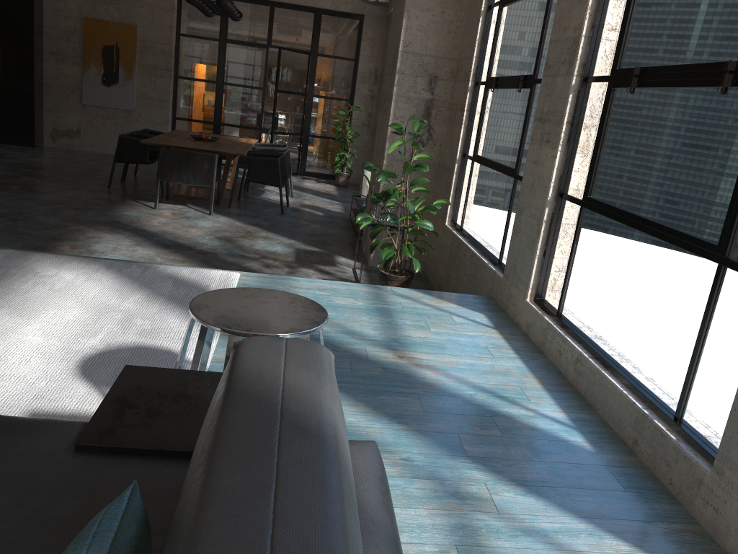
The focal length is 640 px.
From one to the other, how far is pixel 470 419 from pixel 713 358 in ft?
2.99

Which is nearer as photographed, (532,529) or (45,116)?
(532,529)

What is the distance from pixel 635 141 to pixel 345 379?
5.48 feet

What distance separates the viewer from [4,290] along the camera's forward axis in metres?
3.25

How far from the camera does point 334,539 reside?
75 cm

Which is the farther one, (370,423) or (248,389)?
(370,423)

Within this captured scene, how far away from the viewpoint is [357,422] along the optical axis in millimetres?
2434

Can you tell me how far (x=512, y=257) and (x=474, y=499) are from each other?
88.8 inches

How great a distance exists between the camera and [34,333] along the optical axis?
2.80m

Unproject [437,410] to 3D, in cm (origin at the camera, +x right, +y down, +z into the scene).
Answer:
(28, 55, 262)

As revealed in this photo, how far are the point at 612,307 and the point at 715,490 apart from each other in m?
1.04

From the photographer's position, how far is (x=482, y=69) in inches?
215

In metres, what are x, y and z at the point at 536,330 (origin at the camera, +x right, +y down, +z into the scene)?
(0.94, 0.30, 3.57)

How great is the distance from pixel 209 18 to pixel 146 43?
123 centimetres

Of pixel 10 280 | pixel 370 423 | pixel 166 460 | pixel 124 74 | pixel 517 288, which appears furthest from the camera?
pixel 124 74

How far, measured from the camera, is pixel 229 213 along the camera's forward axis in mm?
8197

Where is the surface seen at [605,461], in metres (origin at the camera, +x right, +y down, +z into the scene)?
(0.89, 0.69, 2.40)

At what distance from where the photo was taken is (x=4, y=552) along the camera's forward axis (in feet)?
3.45

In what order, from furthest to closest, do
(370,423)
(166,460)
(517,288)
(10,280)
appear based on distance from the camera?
(517,288)
(10,280)
(370,423)
(166,460)

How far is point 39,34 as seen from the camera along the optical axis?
1118 centimetres

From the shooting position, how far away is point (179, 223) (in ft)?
23.7

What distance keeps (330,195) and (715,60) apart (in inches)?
341
